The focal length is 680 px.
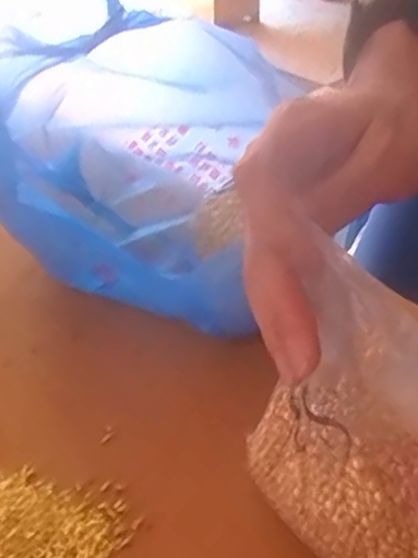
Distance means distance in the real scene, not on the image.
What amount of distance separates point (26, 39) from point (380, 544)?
0.29m

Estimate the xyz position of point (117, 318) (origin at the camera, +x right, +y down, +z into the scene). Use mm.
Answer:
(-64, 27, 477)

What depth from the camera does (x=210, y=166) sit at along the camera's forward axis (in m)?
0.54

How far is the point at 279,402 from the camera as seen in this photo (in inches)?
11.78

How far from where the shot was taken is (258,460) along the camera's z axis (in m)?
0.31

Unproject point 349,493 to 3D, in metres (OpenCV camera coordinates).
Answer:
(0.051, 0.078, 0.245)

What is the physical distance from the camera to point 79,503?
1.095 feet

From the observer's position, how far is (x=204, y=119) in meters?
0.52

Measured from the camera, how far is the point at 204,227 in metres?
0.44

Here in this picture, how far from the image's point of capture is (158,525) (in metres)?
0.33

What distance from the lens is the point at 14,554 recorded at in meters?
0.31

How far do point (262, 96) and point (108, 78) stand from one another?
11.0cm

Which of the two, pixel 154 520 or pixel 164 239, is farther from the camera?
pixel 164 239

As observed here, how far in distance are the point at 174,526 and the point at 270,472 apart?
0.198 ft

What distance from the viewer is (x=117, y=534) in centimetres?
32.0

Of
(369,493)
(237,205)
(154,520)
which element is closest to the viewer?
(369,493)

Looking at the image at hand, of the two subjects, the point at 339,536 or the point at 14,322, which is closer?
the point at 339,536

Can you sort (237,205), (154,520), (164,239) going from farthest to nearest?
(164,239), (237,205), (154,520)

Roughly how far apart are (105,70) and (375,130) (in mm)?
233

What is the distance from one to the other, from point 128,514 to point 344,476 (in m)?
0.13

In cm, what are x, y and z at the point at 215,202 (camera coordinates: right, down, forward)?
(0.4, -4.9, 44.3)

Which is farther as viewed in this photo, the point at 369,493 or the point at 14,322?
the point at 14,322

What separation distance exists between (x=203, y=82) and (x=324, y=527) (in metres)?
0.32
